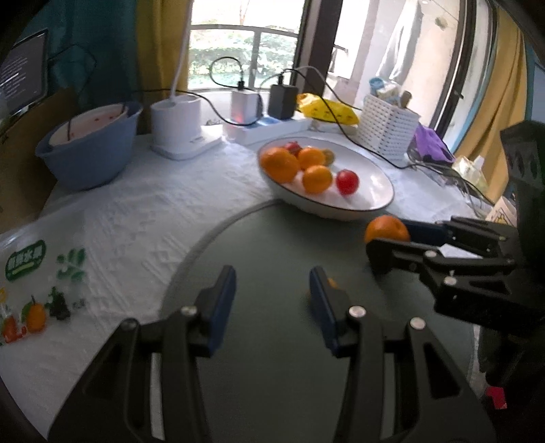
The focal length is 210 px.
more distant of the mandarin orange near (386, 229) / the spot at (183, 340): mandarin orange near (386, 229)
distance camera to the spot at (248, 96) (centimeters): 29.2
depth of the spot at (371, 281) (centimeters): 16.8
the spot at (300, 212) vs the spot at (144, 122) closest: spot at (300, 212)
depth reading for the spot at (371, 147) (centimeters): 37.4
